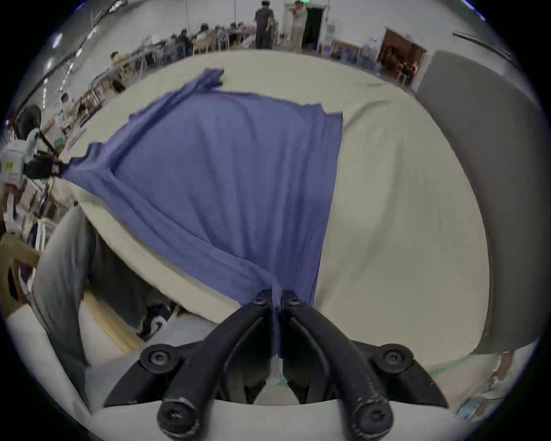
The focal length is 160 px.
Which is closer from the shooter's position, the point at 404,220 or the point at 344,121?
the point at 404,220

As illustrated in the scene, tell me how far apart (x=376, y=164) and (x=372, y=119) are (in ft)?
0.618

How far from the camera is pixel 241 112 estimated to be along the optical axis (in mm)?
267

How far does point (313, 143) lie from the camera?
9.63 inches

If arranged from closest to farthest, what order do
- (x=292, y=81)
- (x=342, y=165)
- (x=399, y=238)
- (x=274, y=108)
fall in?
(x=399, y=238), (x=342, y=165), (x=274, y=108), (x=292, y=81)

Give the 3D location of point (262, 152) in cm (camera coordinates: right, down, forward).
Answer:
(-1.9, -10.4, 23.4)

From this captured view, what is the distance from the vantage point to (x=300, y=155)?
0.234m

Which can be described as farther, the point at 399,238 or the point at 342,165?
the point at 342,165

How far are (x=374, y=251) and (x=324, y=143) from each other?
0.604 ft

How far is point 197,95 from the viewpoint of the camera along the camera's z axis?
303 mm

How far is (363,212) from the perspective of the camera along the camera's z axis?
194mm

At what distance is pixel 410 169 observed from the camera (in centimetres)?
24.2

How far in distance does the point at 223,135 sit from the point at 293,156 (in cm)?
12.6

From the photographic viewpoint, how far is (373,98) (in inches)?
15.84

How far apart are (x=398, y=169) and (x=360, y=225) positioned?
0.536ft

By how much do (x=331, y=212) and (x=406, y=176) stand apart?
0.190m

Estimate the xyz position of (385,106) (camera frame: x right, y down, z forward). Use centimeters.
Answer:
(37.7, -38.9, 38.2)

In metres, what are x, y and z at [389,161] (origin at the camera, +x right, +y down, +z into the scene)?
(0.212, -0.110, 0.244)

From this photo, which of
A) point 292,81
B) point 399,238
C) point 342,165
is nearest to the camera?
point 399,238

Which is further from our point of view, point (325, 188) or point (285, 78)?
point (285, 78)

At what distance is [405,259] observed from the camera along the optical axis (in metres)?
0.180

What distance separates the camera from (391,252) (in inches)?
7.21

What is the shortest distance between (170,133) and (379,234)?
395 mm
